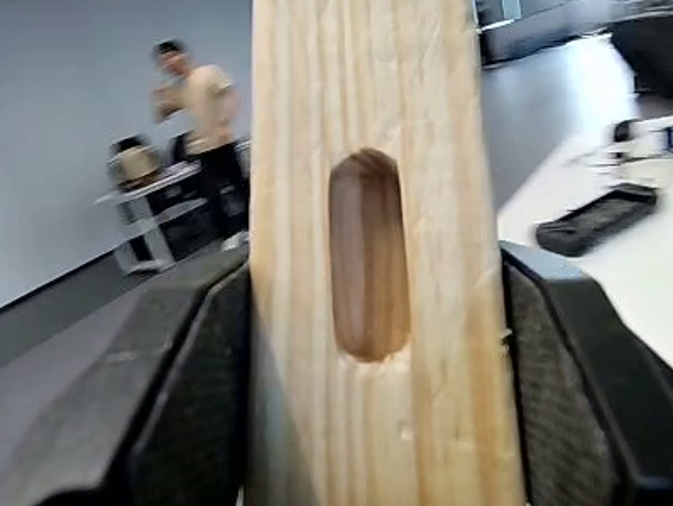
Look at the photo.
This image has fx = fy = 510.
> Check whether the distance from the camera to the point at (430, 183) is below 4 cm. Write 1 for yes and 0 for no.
0
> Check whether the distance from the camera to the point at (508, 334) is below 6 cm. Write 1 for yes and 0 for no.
0
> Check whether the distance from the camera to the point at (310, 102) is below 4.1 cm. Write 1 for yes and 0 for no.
0
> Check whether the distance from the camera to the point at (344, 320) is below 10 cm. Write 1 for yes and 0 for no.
1
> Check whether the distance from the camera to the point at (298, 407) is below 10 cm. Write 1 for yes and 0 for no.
1
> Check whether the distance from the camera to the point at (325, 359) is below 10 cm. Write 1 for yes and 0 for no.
1
